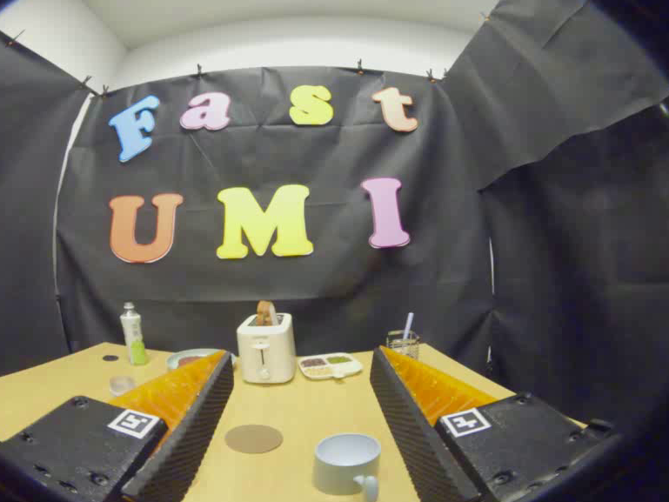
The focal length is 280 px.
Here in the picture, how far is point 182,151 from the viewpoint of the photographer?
0.931 metres

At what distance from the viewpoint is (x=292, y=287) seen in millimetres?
940

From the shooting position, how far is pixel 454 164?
1068mm

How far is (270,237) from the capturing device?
3.156 feet

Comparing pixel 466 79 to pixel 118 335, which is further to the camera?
pixel 466 79

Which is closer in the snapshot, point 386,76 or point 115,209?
point 115,209

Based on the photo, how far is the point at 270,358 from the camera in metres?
0.585

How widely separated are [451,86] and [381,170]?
27.36 inches

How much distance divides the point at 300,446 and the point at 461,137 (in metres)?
1.357

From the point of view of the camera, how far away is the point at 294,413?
0.443 meters

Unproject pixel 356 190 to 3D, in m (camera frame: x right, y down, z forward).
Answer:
(0.084, -0.256, 1.029)

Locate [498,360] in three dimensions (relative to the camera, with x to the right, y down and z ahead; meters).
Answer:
(0.697, 0.525, 0.935)

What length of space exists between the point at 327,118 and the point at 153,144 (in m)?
0.742

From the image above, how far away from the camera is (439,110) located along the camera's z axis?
3.616 feet

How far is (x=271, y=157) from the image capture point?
988 millimetres

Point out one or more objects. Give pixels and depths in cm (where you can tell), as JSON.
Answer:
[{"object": "cup", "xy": [347, 463]}, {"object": "toaster", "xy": [266, 347], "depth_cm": 58.4}, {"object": "small tray", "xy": [330, 365], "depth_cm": 67.1}, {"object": "bench", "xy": [28, 398]}, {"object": "bottle", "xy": [133, 334], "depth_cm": 57.8}, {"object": "coaster", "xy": [253, 438], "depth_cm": 33.9}]

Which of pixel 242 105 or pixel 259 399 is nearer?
pixel 259 399
